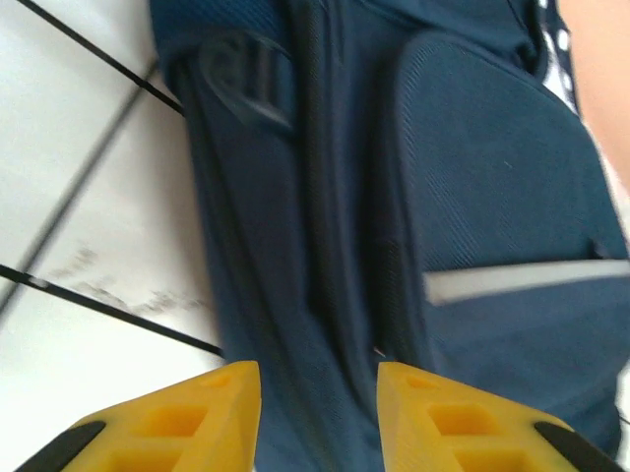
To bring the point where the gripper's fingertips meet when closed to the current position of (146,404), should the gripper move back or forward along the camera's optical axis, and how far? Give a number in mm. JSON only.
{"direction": "back", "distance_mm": 23}

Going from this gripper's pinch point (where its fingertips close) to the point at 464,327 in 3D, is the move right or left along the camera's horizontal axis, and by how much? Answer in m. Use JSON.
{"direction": "right", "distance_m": 0.055}

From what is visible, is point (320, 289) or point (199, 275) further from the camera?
point (199, 275)

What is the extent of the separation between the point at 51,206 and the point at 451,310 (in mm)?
160

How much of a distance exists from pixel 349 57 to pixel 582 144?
0.187 metres

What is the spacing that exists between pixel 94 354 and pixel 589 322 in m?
0.244

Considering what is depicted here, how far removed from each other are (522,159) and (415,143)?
0.278 ft

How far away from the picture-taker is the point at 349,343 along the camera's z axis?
132mm

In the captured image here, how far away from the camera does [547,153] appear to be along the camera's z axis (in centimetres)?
21.3

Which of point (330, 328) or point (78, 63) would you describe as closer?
point (330, 328)

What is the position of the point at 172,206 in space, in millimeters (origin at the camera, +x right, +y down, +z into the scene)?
(-67, -15, 184)

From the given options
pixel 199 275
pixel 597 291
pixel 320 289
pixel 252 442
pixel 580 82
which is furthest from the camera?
pixel 580 82

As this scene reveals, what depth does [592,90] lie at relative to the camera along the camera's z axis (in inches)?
23.12

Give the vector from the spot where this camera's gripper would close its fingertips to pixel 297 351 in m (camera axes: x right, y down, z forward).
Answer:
(-0.007, 0.006, 0.045)

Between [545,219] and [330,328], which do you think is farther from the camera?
[545,219]

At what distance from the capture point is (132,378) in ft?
0.542

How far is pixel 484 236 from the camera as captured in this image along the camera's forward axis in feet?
0.539

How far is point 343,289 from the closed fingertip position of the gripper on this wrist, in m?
0.042

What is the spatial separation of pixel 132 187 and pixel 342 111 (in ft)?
0.329

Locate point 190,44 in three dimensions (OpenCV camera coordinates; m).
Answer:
(-0.048, -0.075, 0.150)

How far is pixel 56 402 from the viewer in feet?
0.485

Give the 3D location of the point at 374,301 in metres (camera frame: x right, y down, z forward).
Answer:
(0.021, 0.022, 0.136)

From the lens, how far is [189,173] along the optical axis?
0.191m

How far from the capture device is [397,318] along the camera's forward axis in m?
0.132

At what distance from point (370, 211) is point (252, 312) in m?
0.059

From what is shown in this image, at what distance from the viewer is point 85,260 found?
15.9 centimetres

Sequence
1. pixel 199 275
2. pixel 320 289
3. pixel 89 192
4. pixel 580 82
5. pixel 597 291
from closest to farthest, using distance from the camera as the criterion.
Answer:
1. pixel 320 289
2. pixel 89 192
3. pixel 199 275
4. pixel 597 291
5. pixel 580 82
